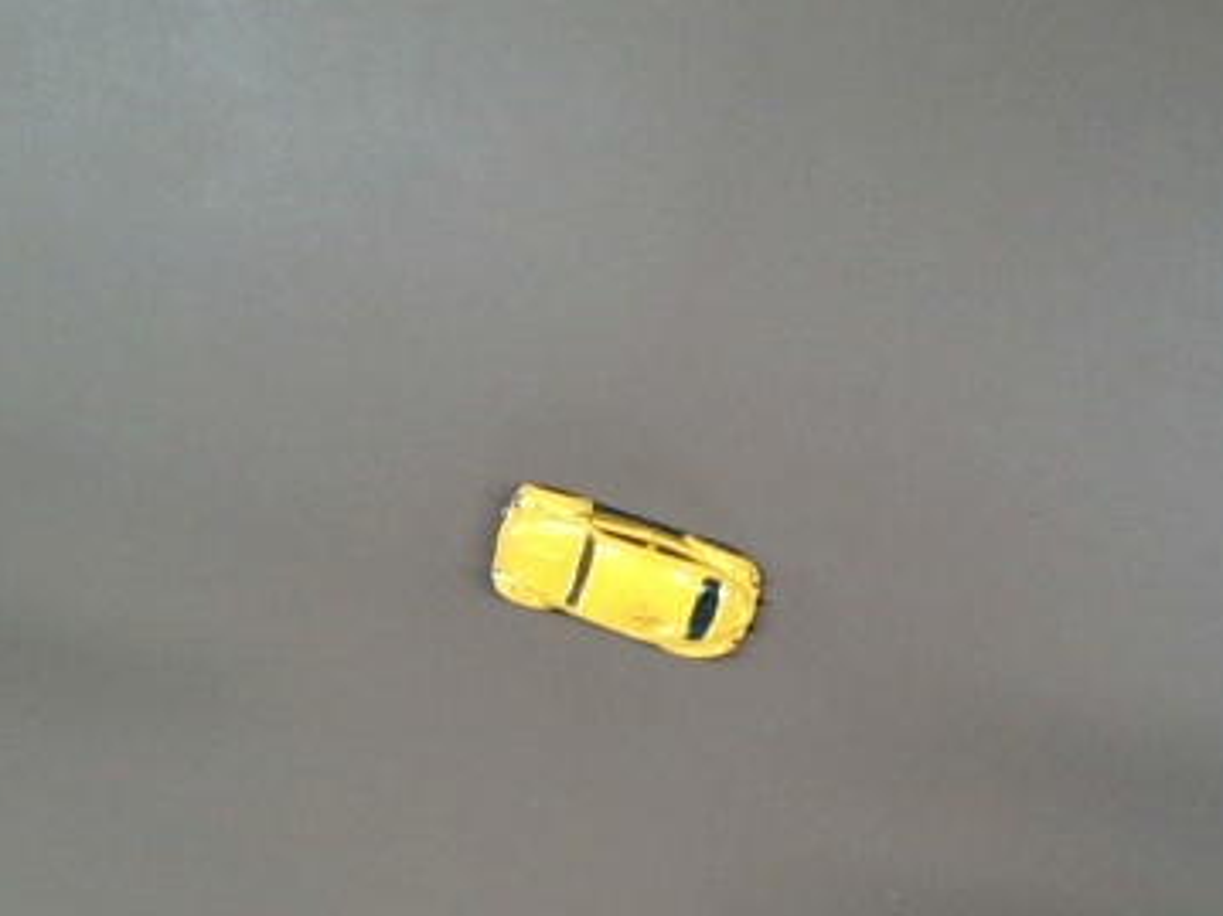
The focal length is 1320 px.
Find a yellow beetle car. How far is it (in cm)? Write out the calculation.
Position in the image: (642, 580)
Edges: (500, 534), (755, 617)
Span in pixels = √((755 - 500)² + (617 - 534)²) = 268 px
Real span ≈ 10.6 cm
Distance from the camera = focal length × real span / span in pixels = 1320 × 10.6 / 268 = 52.2 cm
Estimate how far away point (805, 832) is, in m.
0.559
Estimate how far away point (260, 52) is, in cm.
50.9
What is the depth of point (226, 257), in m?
0.525
